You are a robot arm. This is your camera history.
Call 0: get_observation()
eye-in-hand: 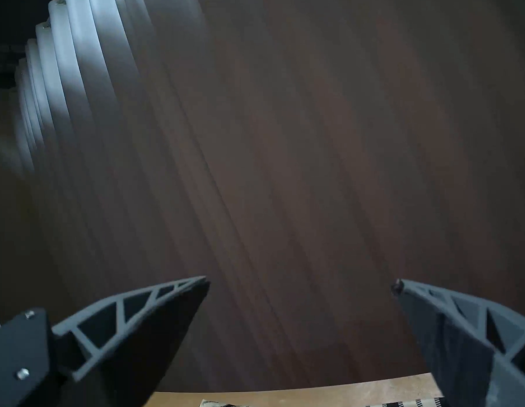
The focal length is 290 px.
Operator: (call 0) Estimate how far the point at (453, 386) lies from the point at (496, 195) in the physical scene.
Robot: around 76.5 centimeters
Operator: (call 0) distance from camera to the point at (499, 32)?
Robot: around 52.6 centimeters
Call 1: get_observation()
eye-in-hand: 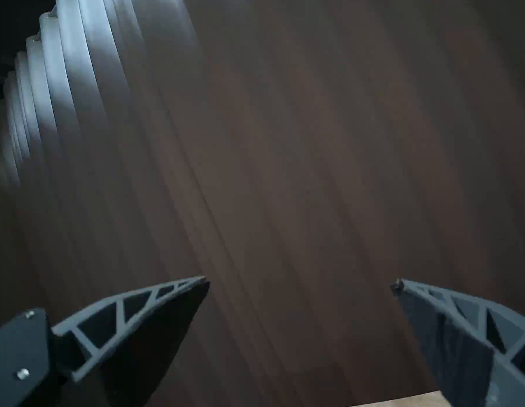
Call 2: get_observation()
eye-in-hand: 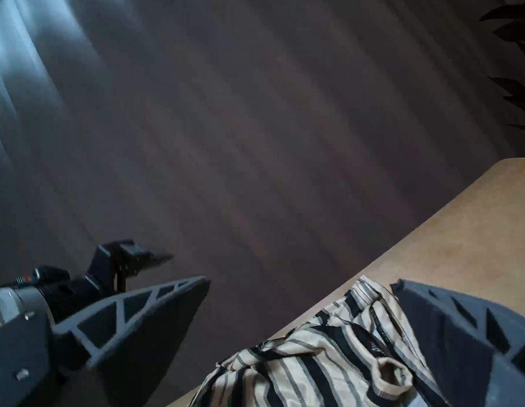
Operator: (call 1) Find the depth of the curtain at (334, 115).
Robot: around 78.8 centimeters
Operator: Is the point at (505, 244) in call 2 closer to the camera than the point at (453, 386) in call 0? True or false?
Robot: false
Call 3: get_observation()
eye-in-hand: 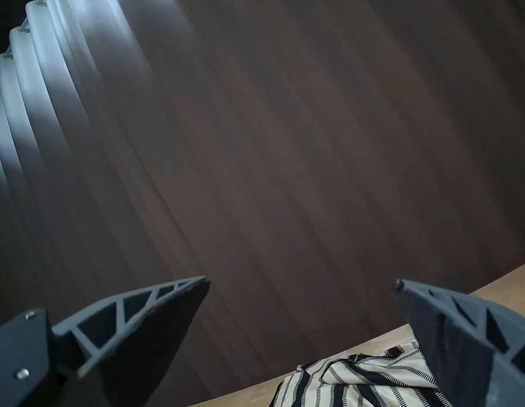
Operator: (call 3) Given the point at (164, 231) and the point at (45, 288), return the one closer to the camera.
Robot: the point at (164, 231)
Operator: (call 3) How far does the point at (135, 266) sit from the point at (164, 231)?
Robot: around 24.9 centimeters
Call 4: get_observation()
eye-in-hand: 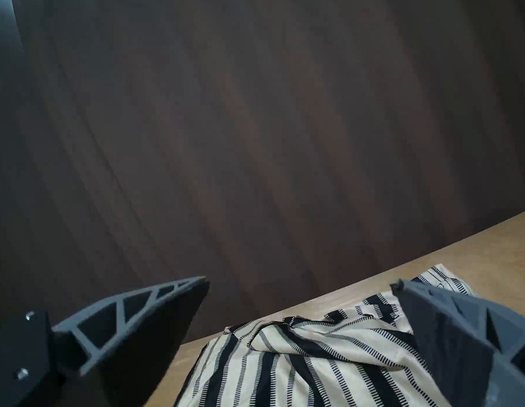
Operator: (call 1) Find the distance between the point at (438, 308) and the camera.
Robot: around 7.4 centimeters
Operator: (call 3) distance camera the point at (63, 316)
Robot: around 157.2 centimeters
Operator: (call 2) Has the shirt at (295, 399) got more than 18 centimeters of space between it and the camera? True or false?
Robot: true
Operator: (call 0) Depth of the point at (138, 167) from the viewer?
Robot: around 129.9 centimeters
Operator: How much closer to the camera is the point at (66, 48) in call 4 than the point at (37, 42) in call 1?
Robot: 72.1 centimeters
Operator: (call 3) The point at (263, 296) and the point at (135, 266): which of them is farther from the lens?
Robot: the point at (135, 266)
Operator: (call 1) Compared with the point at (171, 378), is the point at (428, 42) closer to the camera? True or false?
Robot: true
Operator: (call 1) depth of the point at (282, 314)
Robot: around 98.4 centimeters
